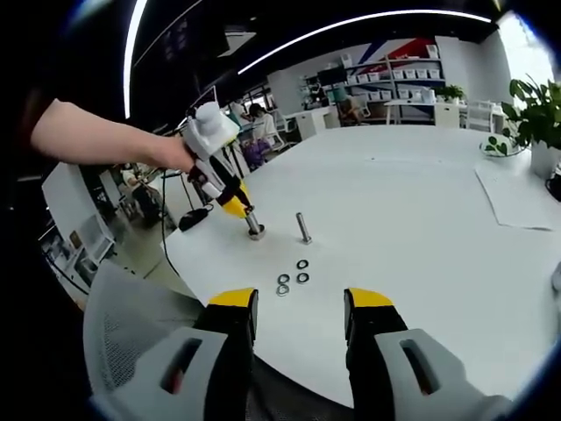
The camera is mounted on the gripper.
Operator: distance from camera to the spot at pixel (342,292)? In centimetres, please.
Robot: Somewhere near 22.2cm.
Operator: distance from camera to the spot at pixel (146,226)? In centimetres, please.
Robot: Somewhere near 310.0cm.
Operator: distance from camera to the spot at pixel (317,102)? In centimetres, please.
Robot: Somewhere near 438.5cm.
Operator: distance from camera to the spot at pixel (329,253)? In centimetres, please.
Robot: Somewhere near 28.7cm.
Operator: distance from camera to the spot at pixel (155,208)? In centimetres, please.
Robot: Somewhere near 308.3cm.
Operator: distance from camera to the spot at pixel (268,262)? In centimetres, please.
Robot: Somewhere near 31.0cm.
